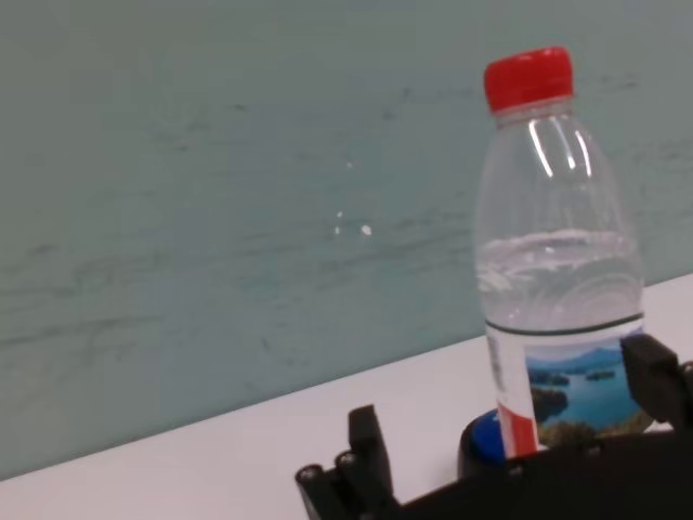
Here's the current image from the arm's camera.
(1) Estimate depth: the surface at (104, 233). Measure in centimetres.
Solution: 48.9 cm
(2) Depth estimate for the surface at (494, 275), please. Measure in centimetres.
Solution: 25.2 cm
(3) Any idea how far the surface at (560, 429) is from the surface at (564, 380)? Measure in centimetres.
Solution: 2.0 cm
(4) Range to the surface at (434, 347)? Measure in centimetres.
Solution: 60.5 cm
